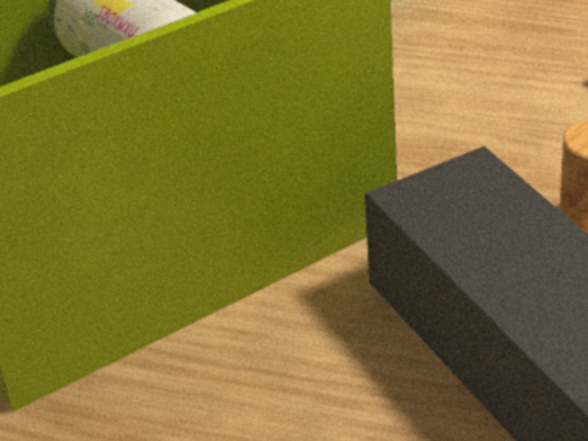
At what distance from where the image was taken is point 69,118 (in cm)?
80.6

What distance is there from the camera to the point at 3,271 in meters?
0.836

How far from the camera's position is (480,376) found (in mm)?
853

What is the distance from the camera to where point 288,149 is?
3.001 ft

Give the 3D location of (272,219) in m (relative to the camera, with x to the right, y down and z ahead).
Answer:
(-0.014, -0.001, 0.939)

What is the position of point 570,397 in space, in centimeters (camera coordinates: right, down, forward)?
(15.0, 9.7, 76.0)

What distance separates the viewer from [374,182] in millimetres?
977

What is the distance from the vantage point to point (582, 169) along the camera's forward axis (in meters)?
0.943

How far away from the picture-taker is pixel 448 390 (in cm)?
88.0

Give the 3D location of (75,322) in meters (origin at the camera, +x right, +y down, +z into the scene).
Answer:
(-0.135, 0.063, 0.888)

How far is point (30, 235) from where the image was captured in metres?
0.833

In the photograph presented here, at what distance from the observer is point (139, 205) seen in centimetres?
86.8
